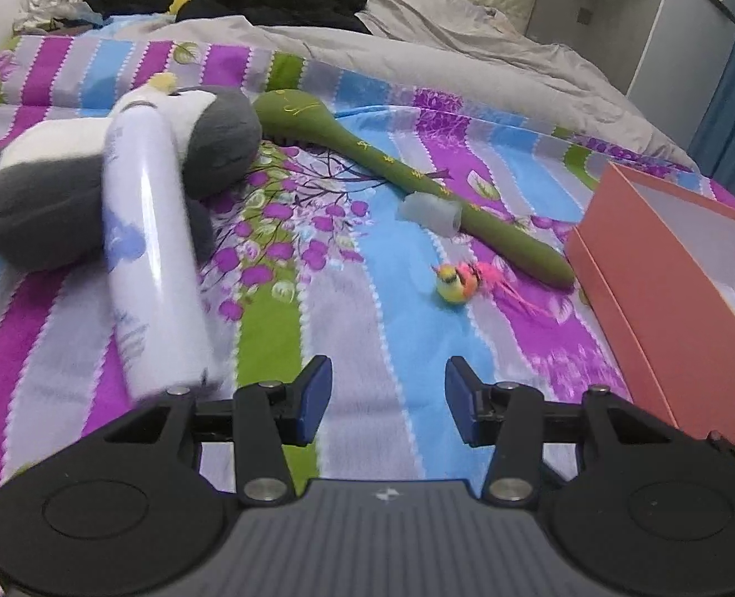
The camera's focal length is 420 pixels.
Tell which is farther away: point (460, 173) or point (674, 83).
point (674, 83)
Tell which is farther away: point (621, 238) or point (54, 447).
point (621, 238)
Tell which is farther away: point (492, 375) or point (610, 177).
point (610, 177)
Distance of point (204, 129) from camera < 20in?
yes
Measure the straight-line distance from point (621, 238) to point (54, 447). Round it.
19in
